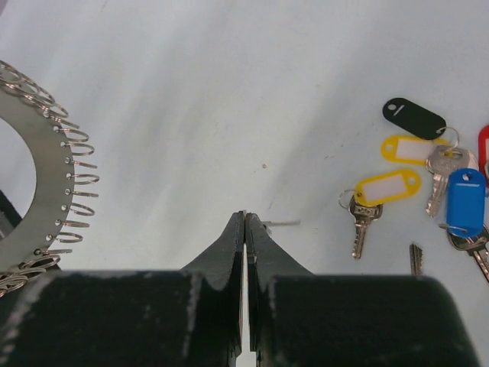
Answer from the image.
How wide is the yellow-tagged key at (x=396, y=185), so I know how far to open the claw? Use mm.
21 millimetres.
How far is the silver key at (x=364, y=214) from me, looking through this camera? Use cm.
23.7 centimetres.
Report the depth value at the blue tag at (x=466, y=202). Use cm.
20.5 centimetres.
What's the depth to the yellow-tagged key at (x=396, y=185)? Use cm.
22.9 centimetres.
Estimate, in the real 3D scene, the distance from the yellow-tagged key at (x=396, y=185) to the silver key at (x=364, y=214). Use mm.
33 millimetres.
